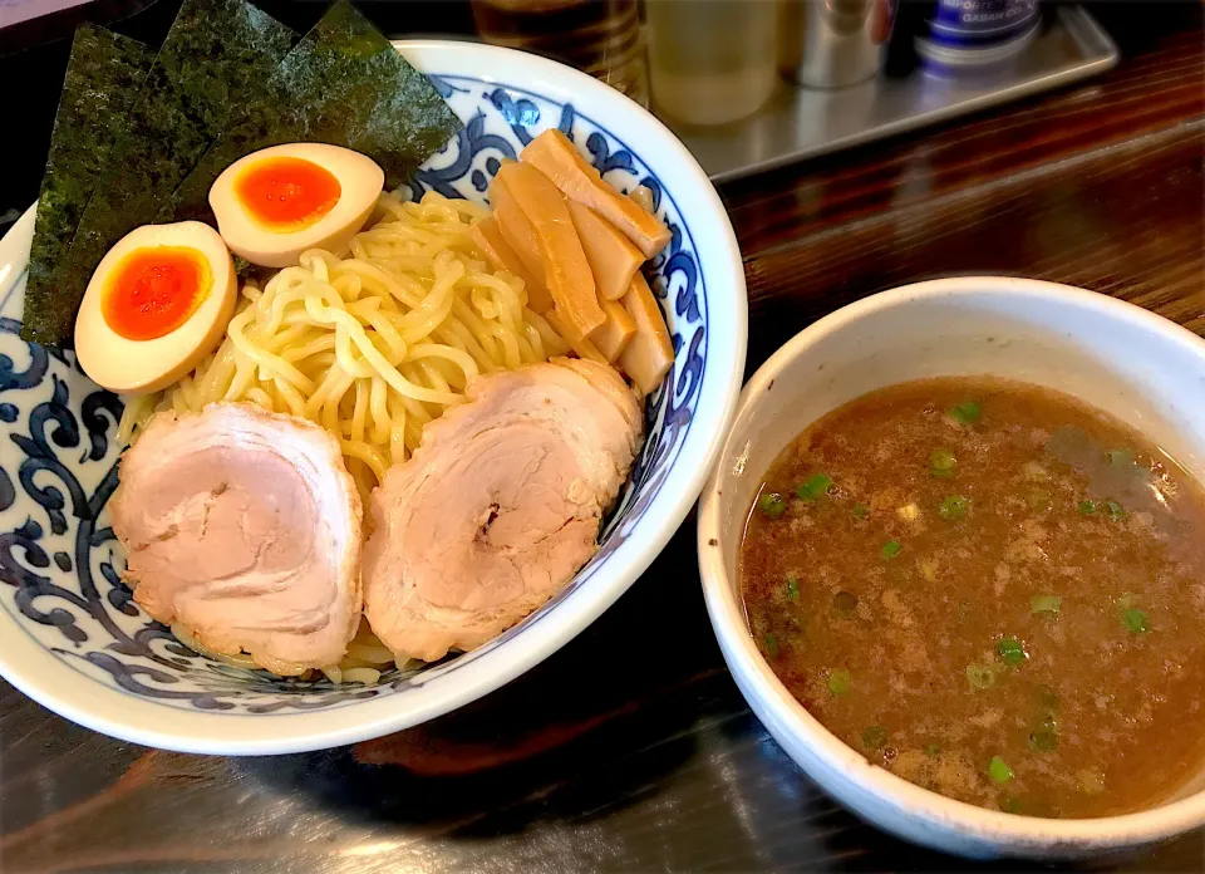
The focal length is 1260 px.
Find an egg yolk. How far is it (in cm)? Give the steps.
Location: (156, 291)
Edges: (106, 322), (207, 260)
Size in the image = sqrt((207 - 106)^2 + (322 - 260)^2) = 119 px
Physical size ≈ 3.4 cm
Distance from the camera = focal length * physical size / size in the image = 1260 * 3.4 / 119 = 36.0 cm
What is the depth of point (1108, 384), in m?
0.332
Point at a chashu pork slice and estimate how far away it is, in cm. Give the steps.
Location: (497, 505)
Edges: (382, 638), (613, 372)
Size in the image = sqrt((613 - 382)^2 + (638 - 372)^2) = 352 px
Physical size ≈ 9.4 cm
Distance from the camera = focal length * physical size / size in the image = 1260 * 9.4 / 352 = 33.6 cm
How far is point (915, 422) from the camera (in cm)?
34.0
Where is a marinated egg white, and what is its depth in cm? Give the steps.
Location: (156, 307)
Edges: (97, 383), (215, 231)
Size in the image = sqrt((215 - 97)^2 + (383 - 231)^2) = 192 px
Physical size ≈ 5.5 cm
Distance from the camera = focal length * physical size / size in the image = 1260 * 5.5 / 192 = 36.1 cm
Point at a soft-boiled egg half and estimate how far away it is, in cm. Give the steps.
Location: (294, 201)
Edges: (217, 220), (384, 180)
Size in the image = sqrt((384 - 217)^2 + (220 - 180)^2) = 172 px
Physical size ≈ 5.1 cm
Distance from the camera = focal length * physical size / size in the image = 1260 * 5.1 / 172 = 37.4 cm
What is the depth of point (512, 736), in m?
0.334
